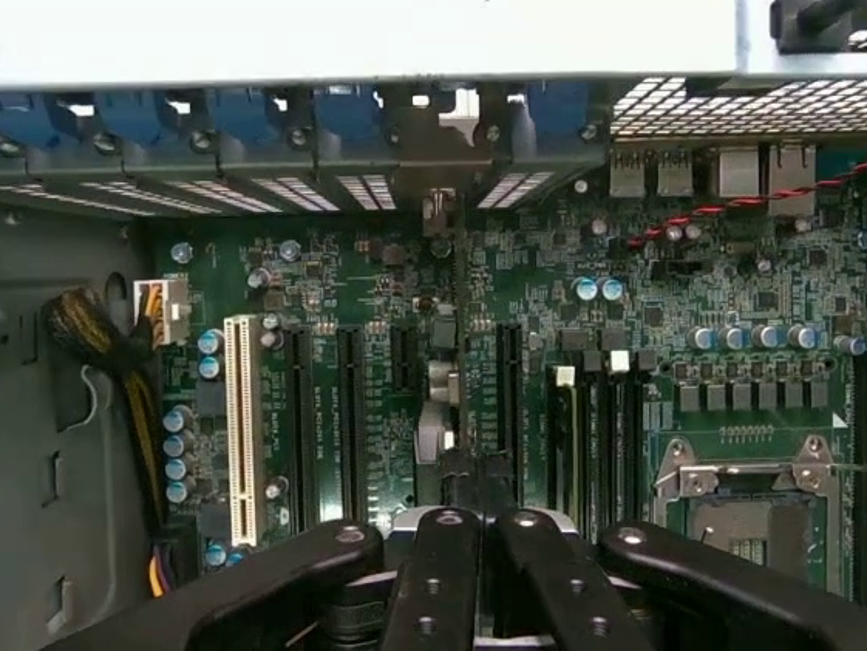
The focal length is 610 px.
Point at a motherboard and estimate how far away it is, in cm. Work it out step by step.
Location: (665, 379)
Endpoints: (164, 354), (860, 381)
Span in the image = √((860 - 164)² + (381 - 354)²) = 697 px
Physical span ≈ 27.6 cm
Depth = focal length · physical span / span in the image = 610 · 27.6 / 697 = 24.2 cm
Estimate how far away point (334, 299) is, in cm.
23.6
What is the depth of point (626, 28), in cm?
8.7
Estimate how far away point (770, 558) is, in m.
0.24
